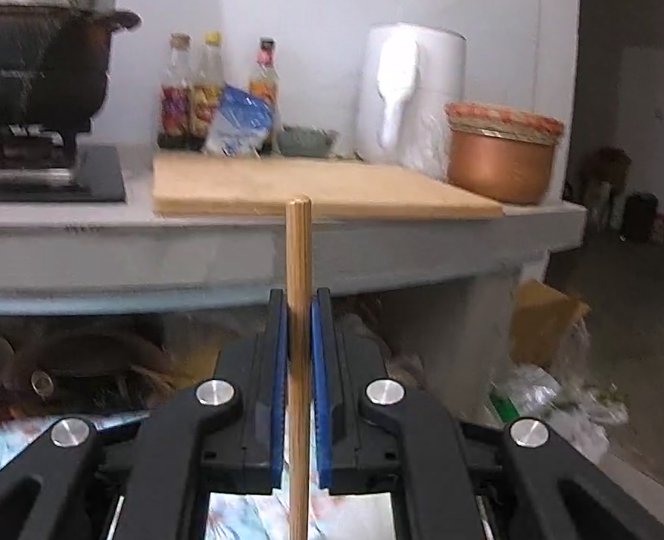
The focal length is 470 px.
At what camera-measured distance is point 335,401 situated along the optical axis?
84 mm

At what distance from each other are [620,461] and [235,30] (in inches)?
65.21

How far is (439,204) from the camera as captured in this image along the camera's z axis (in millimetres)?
568

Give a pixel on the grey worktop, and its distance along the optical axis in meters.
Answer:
(116, 238), 0.410 meters

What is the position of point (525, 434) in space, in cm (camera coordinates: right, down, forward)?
(3.2, 2.9, 7.0)

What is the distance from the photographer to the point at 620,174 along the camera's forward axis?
13.540 feet

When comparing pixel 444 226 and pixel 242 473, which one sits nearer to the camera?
pixel 242 473

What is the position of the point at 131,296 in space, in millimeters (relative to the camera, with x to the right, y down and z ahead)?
(-203, 32, 445)

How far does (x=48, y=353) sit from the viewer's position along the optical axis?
672mm

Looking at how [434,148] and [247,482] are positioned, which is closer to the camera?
[247,482]

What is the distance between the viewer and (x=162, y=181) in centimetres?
51.6

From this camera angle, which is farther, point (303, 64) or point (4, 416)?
point (303, 64)

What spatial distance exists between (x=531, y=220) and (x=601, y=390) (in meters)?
1.322

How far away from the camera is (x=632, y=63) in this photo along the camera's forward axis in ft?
12.413

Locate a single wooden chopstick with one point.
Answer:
(297, 390)

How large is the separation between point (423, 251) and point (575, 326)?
3.654 ft

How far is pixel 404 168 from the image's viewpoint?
2.796 feet

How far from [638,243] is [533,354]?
3.629m

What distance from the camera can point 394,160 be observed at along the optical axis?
889 mm
